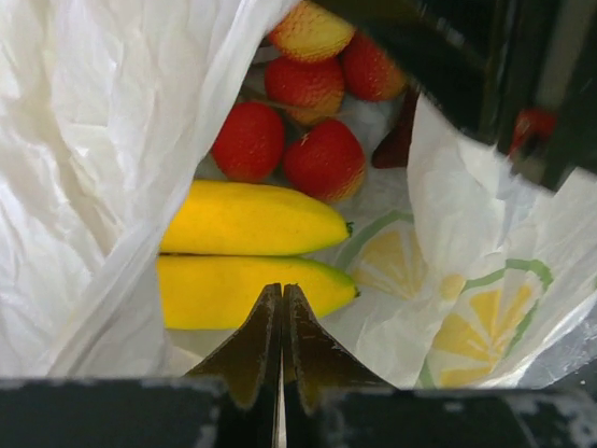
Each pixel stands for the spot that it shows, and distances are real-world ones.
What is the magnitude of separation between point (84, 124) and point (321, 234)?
4.05 inches

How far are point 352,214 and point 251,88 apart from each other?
0.082 m

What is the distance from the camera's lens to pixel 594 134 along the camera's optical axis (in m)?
0.078

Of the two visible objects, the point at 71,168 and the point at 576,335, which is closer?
the point at 71,168

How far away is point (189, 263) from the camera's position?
21.1 centimetres

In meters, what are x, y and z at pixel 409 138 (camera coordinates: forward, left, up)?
(0.240, -0.056, 0.043)

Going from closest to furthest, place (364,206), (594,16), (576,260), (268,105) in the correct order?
(594,16) < (576,260) < (268,105) < (364,206)

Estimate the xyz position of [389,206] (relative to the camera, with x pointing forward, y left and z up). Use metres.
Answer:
(0.250, -0.048, 0.009)

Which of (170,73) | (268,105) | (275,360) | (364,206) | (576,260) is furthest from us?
(364,206)

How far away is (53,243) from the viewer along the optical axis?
5.57 inches

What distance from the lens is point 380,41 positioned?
0.426 ft

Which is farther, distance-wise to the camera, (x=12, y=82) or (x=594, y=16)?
(x=12, y=82)

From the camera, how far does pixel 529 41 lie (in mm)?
77

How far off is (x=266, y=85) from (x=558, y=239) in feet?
0.476

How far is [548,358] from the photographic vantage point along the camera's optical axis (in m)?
0.251

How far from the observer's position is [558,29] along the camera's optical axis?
0.071 m

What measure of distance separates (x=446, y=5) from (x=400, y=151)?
142mm

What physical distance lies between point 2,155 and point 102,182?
0.113 ft

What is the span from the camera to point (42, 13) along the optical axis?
5.58 inches

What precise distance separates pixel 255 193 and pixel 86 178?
7.8 centimetres

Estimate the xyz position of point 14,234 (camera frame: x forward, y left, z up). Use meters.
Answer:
(0.143, 0.089, -0.003)

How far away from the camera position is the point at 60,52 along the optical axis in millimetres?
138

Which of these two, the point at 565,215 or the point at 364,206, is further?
the point at 364,206
